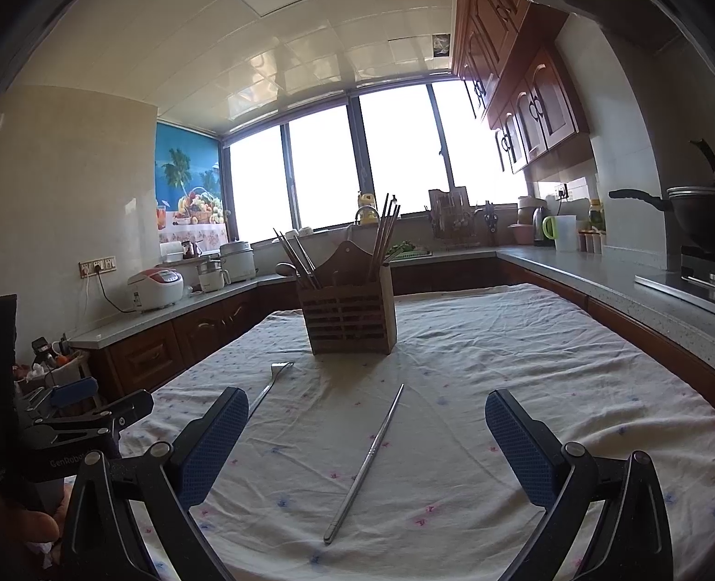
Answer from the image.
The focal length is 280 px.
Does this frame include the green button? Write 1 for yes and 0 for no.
0
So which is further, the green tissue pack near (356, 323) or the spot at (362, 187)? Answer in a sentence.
The camera can't see the green tissue pack from here.
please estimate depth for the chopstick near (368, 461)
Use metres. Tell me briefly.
Estimated at 0.207 m.
